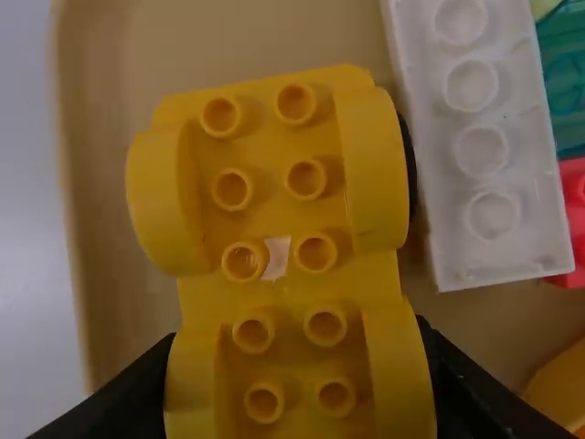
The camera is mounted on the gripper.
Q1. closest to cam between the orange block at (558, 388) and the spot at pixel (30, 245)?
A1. the orange block at (558, 388)

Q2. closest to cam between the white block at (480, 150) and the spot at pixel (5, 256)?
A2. the white block at (480, 150)

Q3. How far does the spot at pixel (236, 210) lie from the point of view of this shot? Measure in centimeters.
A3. roughly 7.4cm

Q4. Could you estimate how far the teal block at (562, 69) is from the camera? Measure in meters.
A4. roughly 0.087m

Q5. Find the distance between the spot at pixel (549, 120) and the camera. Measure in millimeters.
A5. roughly 83mm

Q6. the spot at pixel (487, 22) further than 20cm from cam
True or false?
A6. false

